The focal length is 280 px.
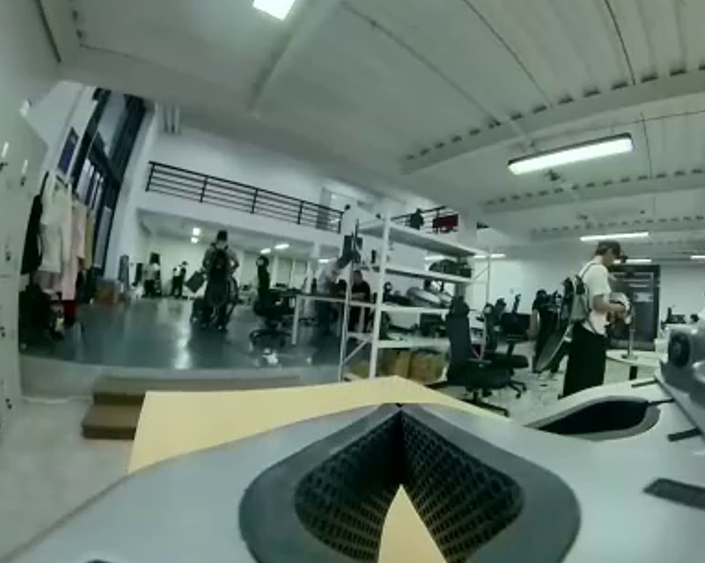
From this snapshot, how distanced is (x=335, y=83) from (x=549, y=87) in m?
1.74

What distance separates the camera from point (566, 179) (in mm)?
2796

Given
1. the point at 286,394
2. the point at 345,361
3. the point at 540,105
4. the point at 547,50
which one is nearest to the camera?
the point at 286,394

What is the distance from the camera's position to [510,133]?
6.873ft

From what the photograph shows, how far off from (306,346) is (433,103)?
3.20 m

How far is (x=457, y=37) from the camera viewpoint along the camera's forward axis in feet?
4.47

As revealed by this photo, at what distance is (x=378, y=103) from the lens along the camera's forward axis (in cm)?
226.4

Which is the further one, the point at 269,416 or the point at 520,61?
the point at 520,61

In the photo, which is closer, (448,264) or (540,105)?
(540,105)

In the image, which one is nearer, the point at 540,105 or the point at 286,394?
the point at 286,394

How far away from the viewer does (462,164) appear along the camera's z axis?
3113 millimetres

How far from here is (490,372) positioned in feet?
7.53

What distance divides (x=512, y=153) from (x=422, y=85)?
1.41 m

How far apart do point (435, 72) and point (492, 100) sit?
0.57 meters

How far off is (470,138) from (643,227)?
4.01 m

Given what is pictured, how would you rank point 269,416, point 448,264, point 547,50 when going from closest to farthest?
1. point 269,416
2. point 547,50
3. point 448,264

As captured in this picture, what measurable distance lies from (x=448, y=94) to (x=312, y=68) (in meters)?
1.14

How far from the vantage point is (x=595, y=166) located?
2.32 meters

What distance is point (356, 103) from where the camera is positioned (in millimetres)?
2308

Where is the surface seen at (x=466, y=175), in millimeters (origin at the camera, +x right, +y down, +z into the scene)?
(1518, -1441, 3393)

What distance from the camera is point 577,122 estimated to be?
5.236ft

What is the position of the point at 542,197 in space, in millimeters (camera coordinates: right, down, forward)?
(2779, -1245, 3429)

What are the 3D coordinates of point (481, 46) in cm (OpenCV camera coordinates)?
(81.3, -158.5, 138.2)
